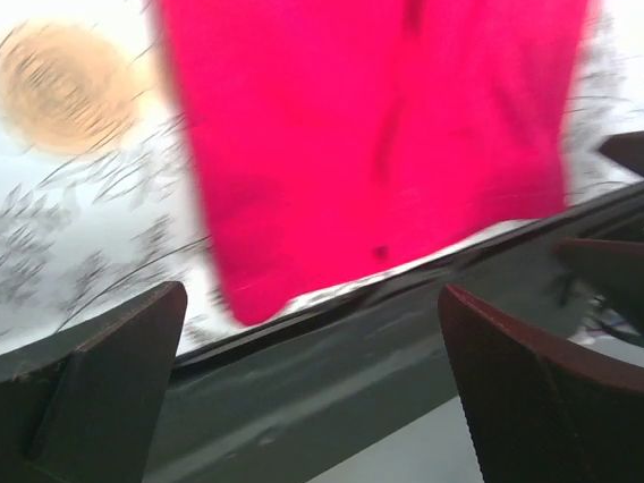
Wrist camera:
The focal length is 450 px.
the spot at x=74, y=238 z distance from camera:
149 millimeters
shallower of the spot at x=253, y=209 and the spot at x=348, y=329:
the spot at x=253, y=209
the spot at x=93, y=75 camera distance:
133 millimeters
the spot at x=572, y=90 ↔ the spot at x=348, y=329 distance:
187 millimeters
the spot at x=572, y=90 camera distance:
255 millimeters
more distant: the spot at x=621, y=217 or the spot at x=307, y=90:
the spot at x=621, y=217
